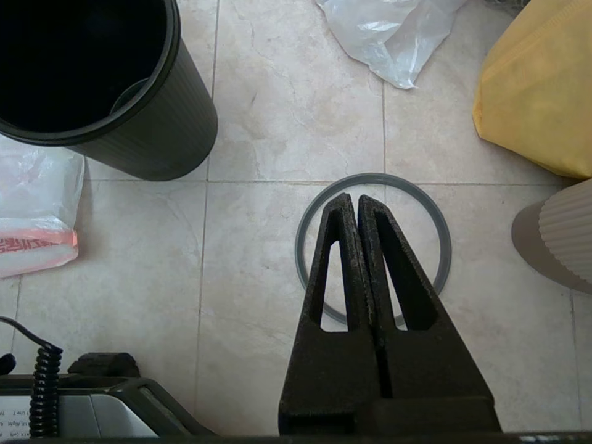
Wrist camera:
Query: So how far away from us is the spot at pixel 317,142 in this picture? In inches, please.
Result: 27.1 inches.
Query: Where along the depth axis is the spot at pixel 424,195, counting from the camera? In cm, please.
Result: The camera is 65.8 centimeters from the spot at pixel 424,195.
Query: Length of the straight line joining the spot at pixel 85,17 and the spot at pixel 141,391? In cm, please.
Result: Looks like 50.5 centimeters.
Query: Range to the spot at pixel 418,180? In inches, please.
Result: It's roughly 26.2 inches from the lens.
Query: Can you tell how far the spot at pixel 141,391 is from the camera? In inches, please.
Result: Maybe 17.2 inches.
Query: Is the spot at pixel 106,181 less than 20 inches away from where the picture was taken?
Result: No
